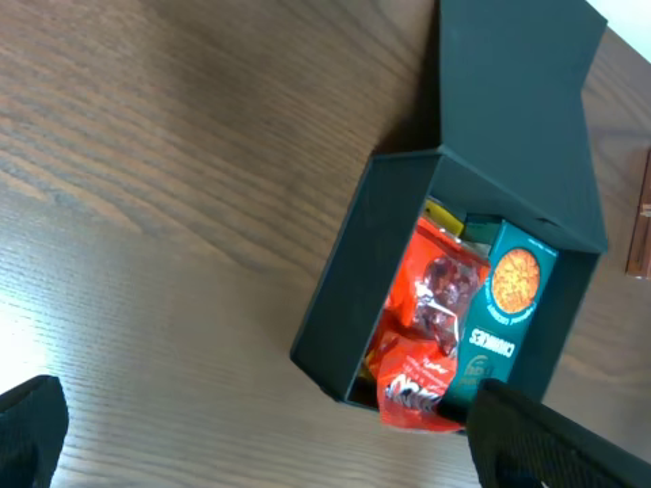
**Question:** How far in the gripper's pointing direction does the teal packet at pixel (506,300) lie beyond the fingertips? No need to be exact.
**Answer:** 25 cm

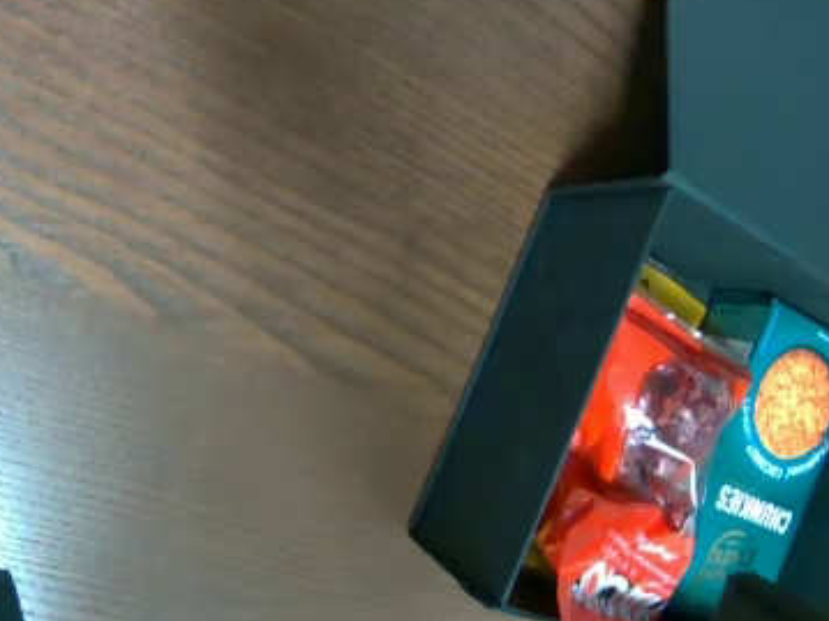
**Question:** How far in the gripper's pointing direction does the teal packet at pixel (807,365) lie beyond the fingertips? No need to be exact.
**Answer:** 26 cm

